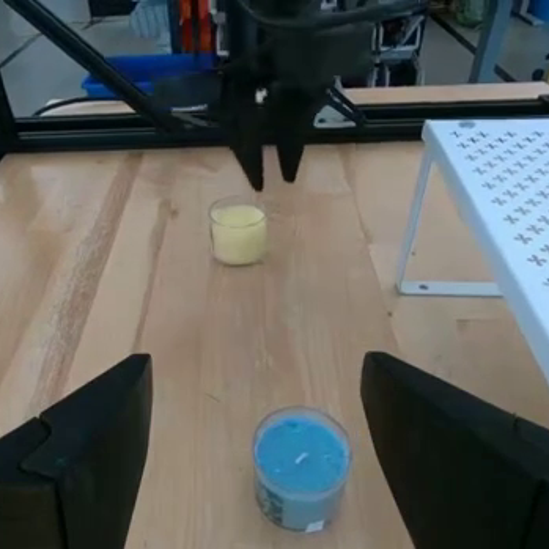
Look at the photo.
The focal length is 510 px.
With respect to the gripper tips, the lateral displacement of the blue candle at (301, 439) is 4.0 cm to the right.
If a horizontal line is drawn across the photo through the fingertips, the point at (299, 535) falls below it.
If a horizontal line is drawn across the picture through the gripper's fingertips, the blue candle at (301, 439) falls below it.
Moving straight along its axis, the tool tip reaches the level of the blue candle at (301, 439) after 12.9 cm.
